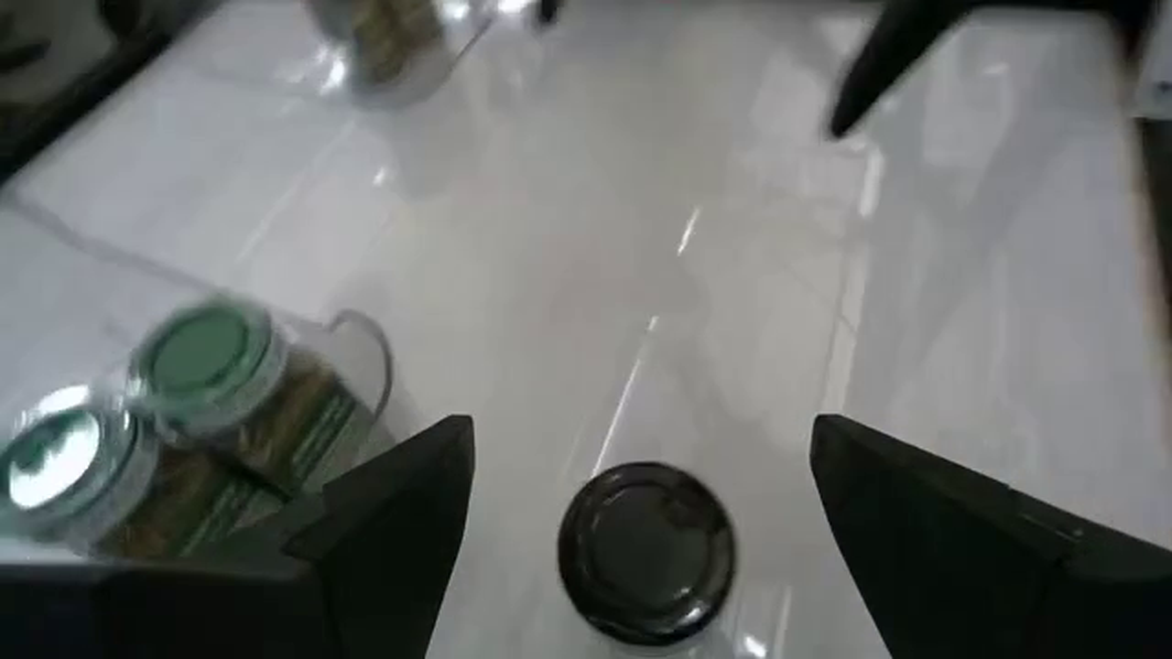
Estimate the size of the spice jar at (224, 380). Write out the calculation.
Actual size ≈ 6.9 cm
Endpoints: (164, 320), (312, 467)
Size in the image = √((312 − 164)² + (467 − 320)²) = 209 px
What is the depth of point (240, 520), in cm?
20.6
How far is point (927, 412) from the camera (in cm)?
26.5
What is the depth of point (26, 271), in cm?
37.8
